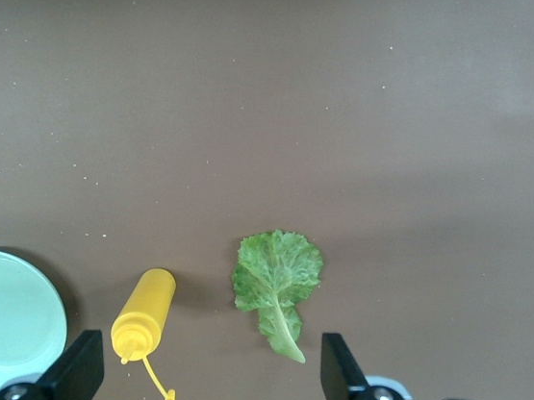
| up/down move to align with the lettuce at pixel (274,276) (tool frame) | down 0.066 m |
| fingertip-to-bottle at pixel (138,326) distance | 0.207 m |
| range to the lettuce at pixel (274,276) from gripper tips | 0.317 m |
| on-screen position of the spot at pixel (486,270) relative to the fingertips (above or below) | above |
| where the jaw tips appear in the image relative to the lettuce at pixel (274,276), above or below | below |
